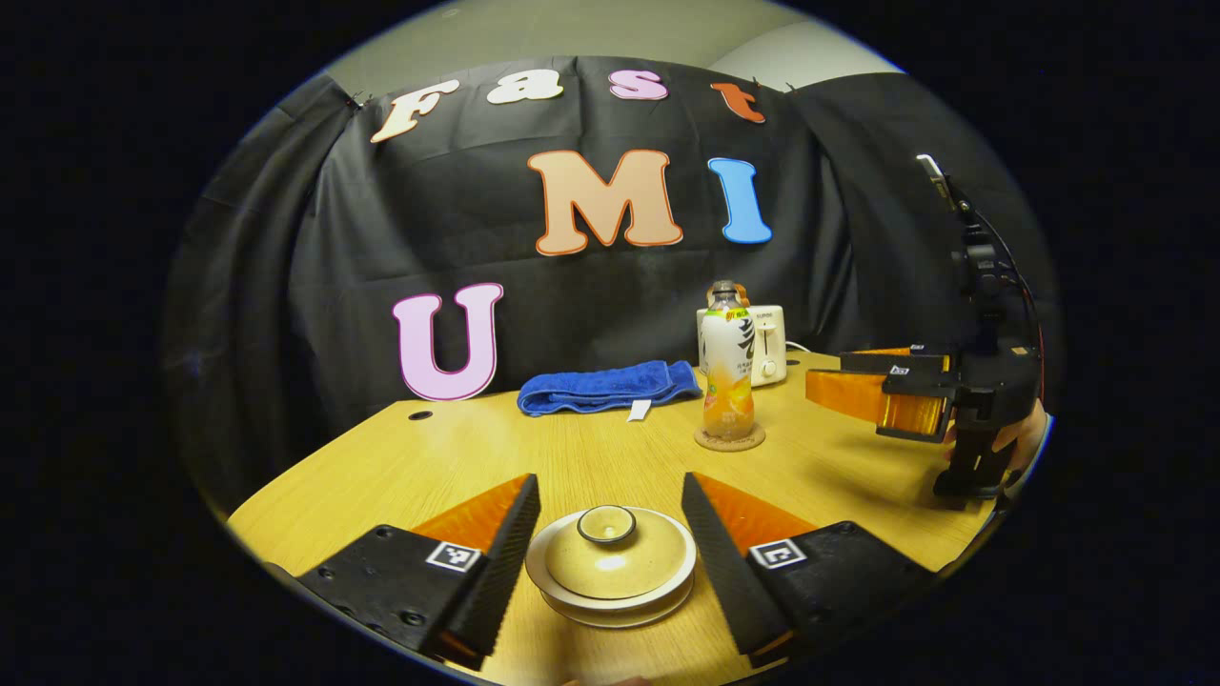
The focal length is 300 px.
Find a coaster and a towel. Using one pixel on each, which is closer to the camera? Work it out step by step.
Coaster: pixel (730, 446), depth ~ 31.1 cm
Towel: pixel (586, 392), depth ~ 55.3 cm
Compare the depths: 31.1 < 55.3
Closer: coaster
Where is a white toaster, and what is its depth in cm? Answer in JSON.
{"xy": [768, 370], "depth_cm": 49.6}
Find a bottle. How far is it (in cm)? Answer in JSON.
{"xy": [726, 325], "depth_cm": 30.3}
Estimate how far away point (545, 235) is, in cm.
66.0
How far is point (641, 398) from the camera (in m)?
0.52
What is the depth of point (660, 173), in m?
0.68
